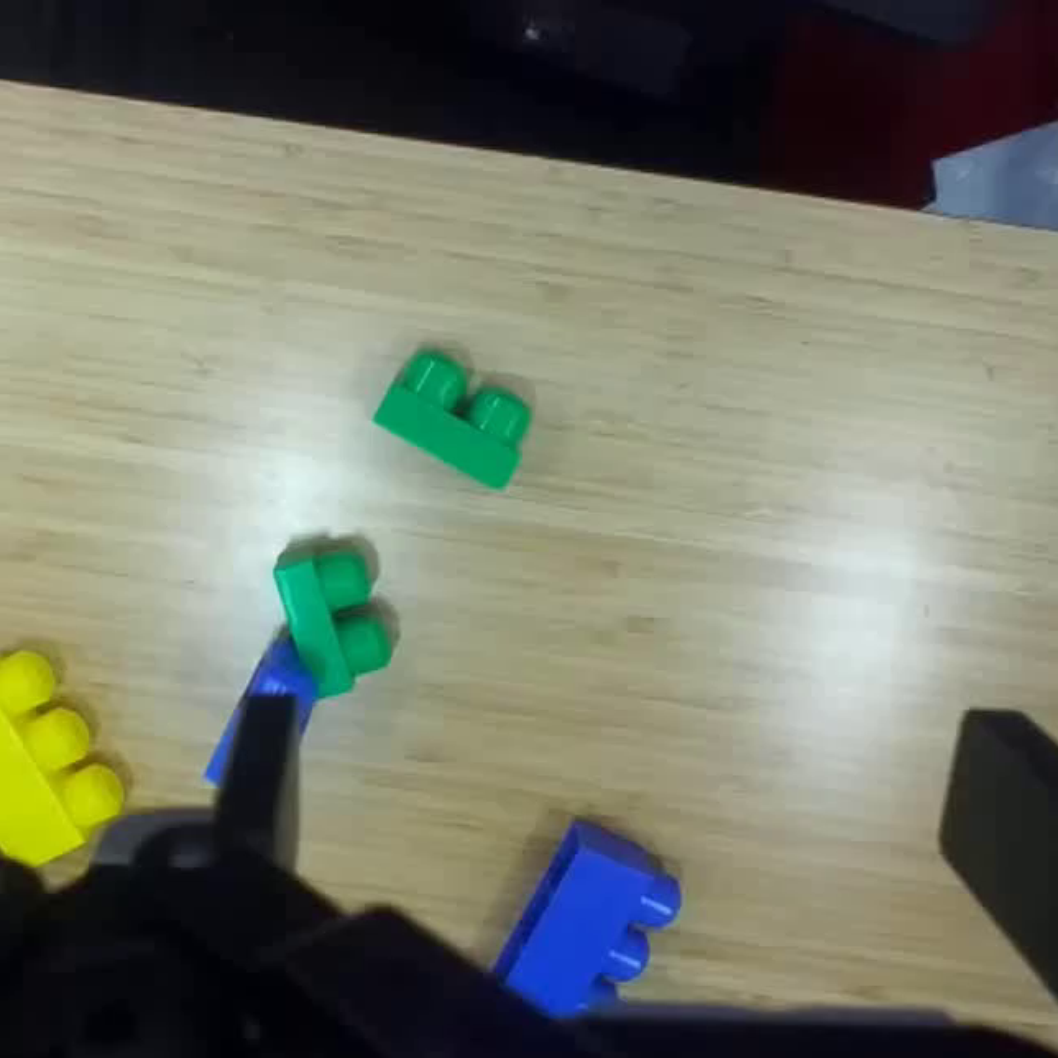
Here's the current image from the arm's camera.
The picture puts the bigger blue brick seen at (580, 922) at a depth of 55.6 cm.
To fit around the separate green brick seen at (454, 419), the fingers should spread 6.1 cm.
The distance separating the bigger blue brick seen at (580, 922) and the separate green brick seen at (454, 419) is roughly 23.9 cm.
